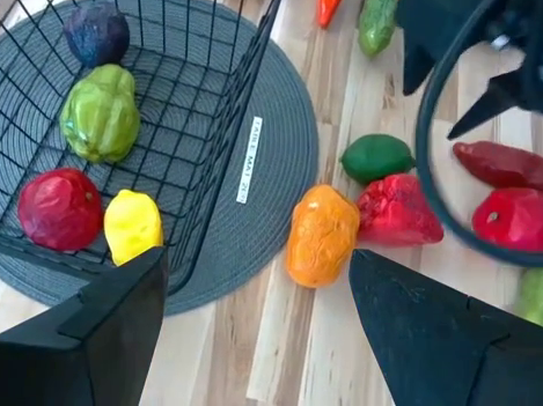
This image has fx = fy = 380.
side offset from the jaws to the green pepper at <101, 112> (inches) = 4.8 left
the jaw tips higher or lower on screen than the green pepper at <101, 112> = lower
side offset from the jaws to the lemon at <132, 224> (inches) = 3.6 left
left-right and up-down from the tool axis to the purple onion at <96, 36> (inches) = 5.5 left and 3.2 up
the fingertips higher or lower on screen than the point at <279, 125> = lower
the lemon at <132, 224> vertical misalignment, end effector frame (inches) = 2.5 down
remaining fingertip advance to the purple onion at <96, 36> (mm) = 283
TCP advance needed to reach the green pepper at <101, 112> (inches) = 8.8
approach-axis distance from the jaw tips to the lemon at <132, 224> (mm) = 179
